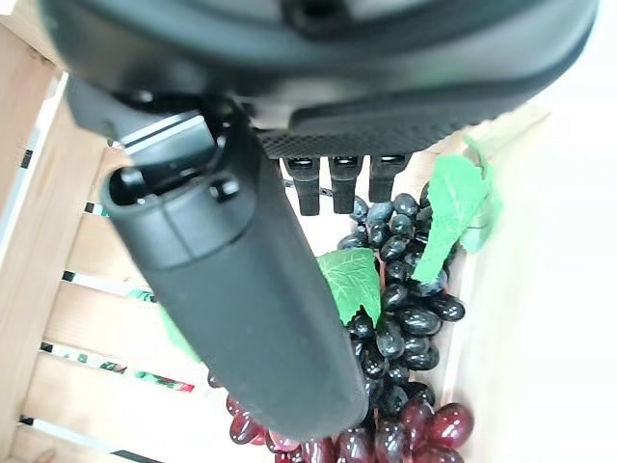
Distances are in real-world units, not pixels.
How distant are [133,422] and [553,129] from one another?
0.366 metres

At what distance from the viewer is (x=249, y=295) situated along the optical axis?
5.8 cm

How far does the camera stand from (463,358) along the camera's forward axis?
20.2 centimetres

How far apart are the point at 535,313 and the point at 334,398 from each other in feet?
0.477

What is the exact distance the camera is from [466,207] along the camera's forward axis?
171 mm

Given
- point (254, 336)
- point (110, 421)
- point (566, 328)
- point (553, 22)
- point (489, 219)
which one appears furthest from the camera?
point (110, 421)

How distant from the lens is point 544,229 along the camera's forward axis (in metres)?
0.160

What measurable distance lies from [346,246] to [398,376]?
10.1 cm

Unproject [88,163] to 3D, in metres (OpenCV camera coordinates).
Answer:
(-0.189, -0.066, 0.250)

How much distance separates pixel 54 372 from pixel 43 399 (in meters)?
0.024

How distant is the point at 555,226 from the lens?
155 millimetres

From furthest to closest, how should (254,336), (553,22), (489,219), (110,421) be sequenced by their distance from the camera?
(110,421) > (489,219) > (254,336) > (553,22)

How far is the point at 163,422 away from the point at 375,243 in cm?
23.4

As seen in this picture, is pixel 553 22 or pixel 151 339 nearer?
pixel 553 22

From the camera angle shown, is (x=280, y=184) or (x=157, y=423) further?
(x=157, y=423)

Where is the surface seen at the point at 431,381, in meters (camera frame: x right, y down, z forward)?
(0.091, 0.103, 0.208)

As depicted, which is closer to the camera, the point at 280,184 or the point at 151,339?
the point at 280,184

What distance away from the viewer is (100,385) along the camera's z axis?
0.817ft

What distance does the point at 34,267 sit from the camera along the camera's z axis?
221 millimetres

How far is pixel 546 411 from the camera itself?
148 mm

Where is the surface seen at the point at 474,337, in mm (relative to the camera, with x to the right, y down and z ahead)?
(115, 66, 195)

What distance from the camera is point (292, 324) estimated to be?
0.064m

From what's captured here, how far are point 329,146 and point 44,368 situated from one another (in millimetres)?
321
